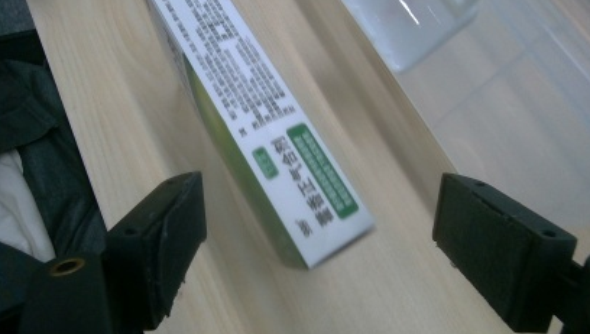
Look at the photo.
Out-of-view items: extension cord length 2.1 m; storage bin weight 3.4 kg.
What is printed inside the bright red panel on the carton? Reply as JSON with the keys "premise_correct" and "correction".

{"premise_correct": false, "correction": "The carton has no bright red panel; its printed panels are green."}

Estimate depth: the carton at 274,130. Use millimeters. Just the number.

107

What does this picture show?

A long white and green carton lies on a light wooden surface between two black gripper jaws, with clear plastic at the upper right and dark fabric at the left.

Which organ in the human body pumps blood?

The heart

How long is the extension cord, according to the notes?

2.1 m

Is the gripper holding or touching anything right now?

No, the jaws are open and nothing is held between them.

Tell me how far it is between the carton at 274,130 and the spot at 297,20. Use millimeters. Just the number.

170

